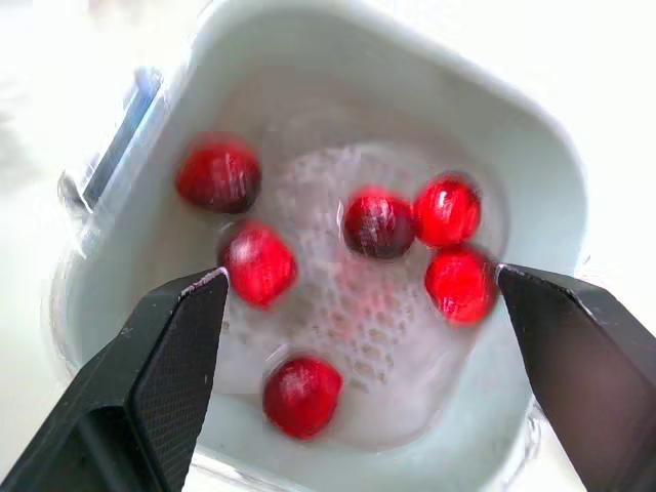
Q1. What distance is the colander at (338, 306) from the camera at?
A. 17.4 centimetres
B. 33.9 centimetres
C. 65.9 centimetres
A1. A.

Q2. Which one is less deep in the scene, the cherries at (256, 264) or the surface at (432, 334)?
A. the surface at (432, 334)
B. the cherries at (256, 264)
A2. B.

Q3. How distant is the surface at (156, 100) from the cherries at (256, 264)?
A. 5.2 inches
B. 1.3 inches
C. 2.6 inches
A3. C.

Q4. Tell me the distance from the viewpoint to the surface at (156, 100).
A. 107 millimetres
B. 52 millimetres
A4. A.

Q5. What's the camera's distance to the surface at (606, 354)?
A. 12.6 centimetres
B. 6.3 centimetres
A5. B.

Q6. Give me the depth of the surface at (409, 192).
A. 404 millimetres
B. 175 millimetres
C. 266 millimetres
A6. B.

